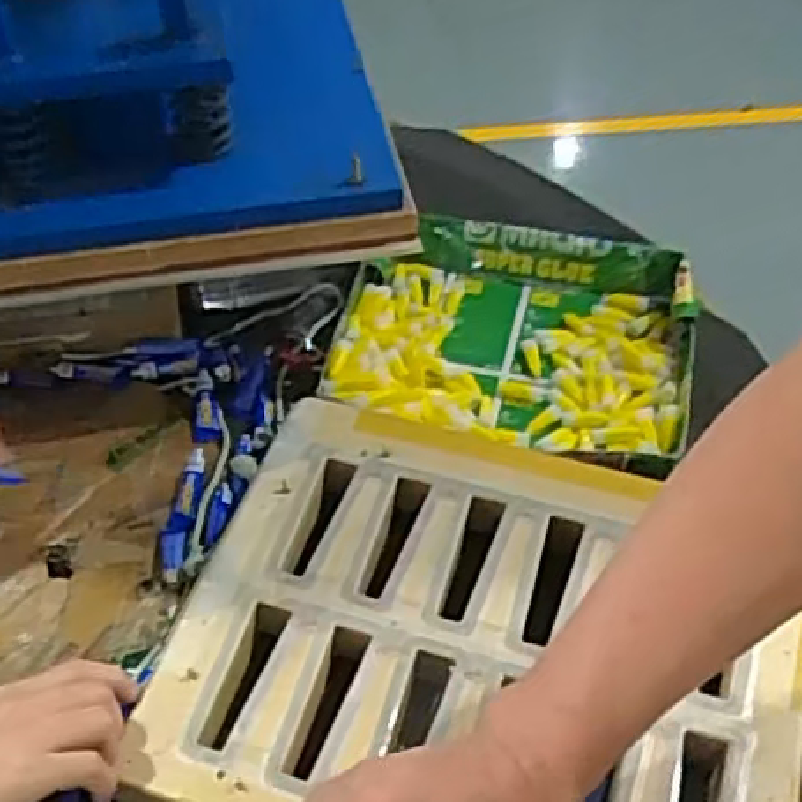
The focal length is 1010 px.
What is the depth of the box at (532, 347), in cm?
75.8
